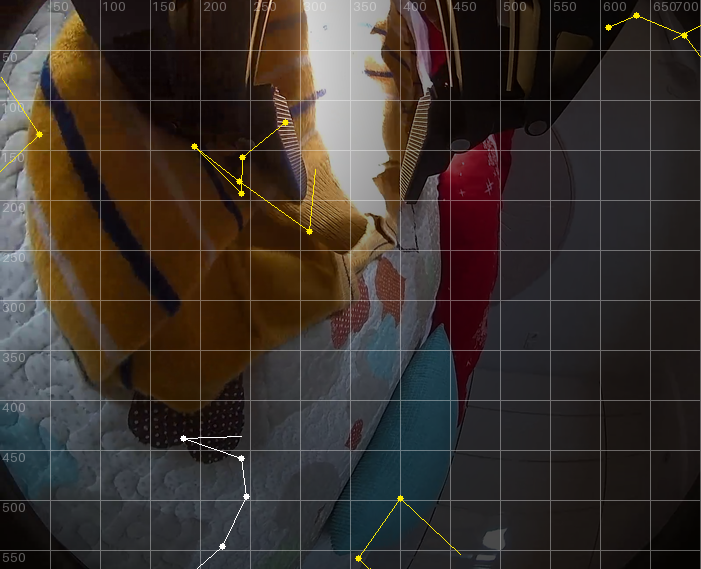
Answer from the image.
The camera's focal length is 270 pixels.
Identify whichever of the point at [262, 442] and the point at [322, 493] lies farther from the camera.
The point at [322, 493]

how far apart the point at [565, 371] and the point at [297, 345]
261.1 cm

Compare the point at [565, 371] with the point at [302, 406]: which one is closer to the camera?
The point at [302, 406]

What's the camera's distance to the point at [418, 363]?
44.3 cm

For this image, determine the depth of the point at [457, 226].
63.1 cm

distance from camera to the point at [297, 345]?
18.4 cm

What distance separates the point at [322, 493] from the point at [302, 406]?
13.2 cm

